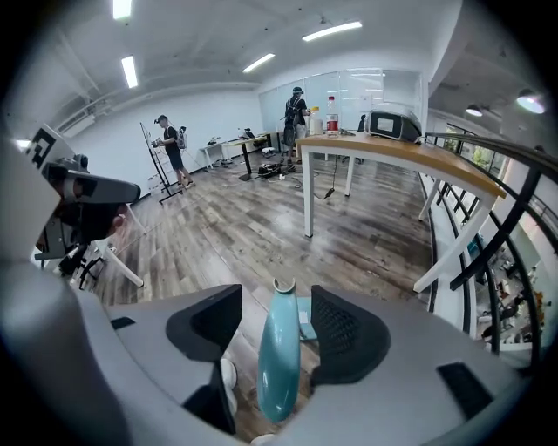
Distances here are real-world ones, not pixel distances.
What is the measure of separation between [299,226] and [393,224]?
960mm

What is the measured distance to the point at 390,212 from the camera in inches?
48.07

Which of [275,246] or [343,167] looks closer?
[275,246]

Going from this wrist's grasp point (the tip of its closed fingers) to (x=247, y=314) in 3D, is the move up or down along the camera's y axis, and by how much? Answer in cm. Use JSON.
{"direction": "down", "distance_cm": 50.8}

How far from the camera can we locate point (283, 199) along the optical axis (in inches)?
66.24

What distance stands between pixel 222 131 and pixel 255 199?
13.036 feet

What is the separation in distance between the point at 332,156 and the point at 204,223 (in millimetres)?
3487

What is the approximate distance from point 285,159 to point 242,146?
5.293ft

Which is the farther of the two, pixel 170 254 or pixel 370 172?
pixel 370 172

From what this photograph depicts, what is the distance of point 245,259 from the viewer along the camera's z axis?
1022 mm

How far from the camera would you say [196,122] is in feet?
10.807

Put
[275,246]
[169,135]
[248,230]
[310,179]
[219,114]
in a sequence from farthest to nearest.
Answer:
[219,114] → [169,135] → [248,230] → [275,246] → [310,179]

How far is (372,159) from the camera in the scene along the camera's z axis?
1.563 ft

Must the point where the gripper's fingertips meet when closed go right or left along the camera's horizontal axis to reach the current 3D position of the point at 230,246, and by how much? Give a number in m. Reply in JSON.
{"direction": "left", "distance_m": 0.438}

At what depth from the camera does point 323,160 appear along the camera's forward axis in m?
3.002

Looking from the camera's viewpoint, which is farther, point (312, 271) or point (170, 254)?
point (170, 254)

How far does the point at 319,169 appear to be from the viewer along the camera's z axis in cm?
247.9

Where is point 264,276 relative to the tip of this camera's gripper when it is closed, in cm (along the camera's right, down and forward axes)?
(-9.6, 33.8, 77.7)

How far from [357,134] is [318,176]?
141.3cm

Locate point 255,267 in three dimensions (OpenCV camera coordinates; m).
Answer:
(-0.181, 0.351, 0.949)

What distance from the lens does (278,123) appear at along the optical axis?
4.208 metres

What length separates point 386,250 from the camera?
876mm

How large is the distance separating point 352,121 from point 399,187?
7.622ft

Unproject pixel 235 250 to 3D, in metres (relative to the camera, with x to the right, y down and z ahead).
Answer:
(-0.379, 0.257, 1.107)

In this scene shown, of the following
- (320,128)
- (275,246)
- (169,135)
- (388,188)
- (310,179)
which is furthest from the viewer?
(169,135)

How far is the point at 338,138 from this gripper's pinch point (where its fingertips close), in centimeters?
77.7

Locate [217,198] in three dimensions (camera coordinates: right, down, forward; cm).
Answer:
(-100.9, -37.5, 202.9)
